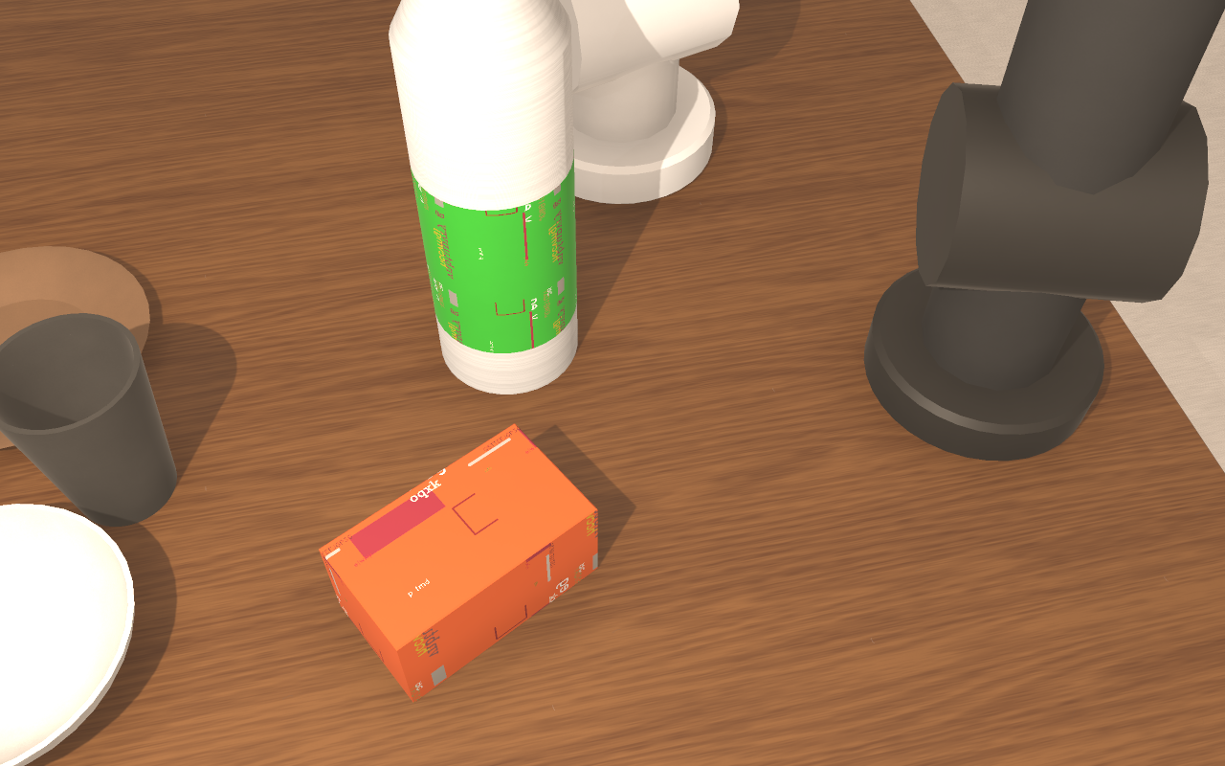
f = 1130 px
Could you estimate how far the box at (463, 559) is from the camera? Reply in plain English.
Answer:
From the viewpoint of this photo, the box at (463, 559) is 55.6 centimetres away.
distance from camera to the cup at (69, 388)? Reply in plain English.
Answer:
Seen from the camera, the cup at (69, 388) lies at a depth of 62.3 centimetres.
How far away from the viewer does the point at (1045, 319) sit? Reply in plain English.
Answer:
The depth of the point at (1045, 319) is 61.4 centimetres.
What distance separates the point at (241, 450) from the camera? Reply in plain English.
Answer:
In this image, the depth of the point at (241, 450) is roughly 67.2 centimetres.
